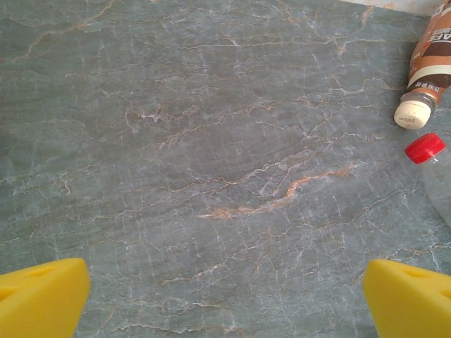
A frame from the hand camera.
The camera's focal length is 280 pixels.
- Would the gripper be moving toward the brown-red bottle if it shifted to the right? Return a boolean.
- True
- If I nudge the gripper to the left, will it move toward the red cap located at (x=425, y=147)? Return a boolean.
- False
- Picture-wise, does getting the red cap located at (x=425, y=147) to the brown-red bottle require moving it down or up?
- Up
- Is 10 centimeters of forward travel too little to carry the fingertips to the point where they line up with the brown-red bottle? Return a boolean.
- True
